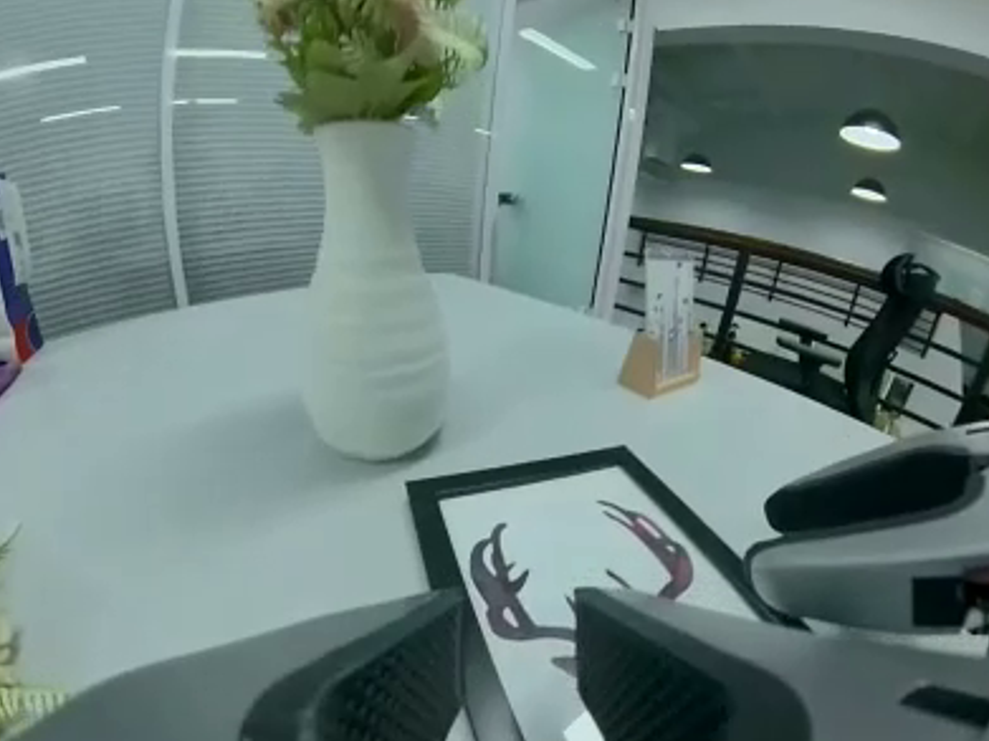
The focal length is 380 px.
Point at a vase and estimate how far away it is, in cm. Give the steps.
Location: (378, 342)
Opposite edges: (309, 290), (433, 290)
Size in the image = 433 - 309 = 124 px
Real size ≈ 7.2 cm
Distance = focal length * real size / size in the image = 380 * 7.2 / 124 = 22.1 cm
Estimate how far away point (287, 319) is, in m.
0.503
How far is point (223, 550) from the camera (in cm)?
16.1
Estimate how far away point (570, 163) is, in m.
2.119
